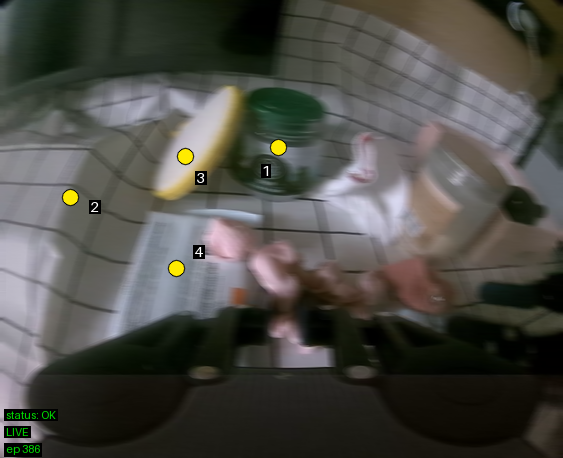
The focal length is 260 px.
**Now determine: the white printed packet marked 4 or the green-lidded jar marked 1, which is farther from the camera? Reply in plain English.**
Looks like the green-lidded jar.

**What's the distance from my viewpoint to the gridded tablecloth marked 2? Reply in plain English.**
About 14.6 cm.

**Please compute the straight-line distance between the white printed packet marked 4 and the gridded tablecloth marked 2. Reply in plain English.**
Best guess: 10.1 cm.

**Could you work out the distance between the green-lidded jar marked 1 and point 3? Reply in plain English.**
It comes to 6.9 cm.

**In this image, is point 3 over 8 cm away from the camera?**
yes

